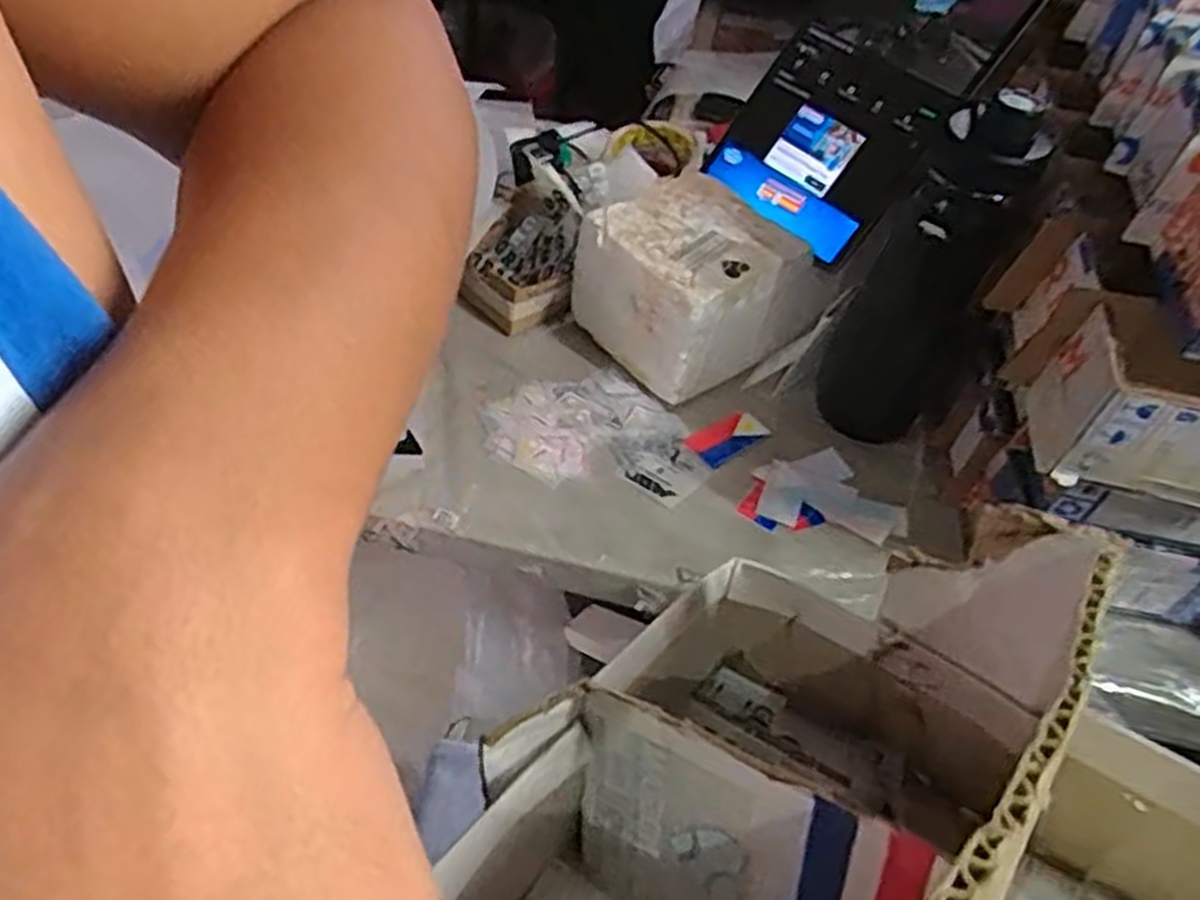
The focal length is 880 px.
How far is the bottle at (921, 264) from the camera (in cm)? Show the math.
Edges: (1024, 90), (843, 434)
Physical size ≈ 28.4 cm
Size in pixels = √((1024 - 843)² + (434 - 90)²) = 389 px
Depth = focal length · physical size / size in pixels = 880 · 28.4 / 389 = 64.2 cm
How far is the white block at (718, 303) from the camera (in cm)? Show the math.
Edges: (600, 207), (757, 364)
Physical size ≈ 18.6 cm
Size in pixels = √((757 - 600)² + (364 - 207)²) = 222 px
Depth = focal length · physical size / size in pixels = 880 · 18.6 / 222 = 73.7 cm
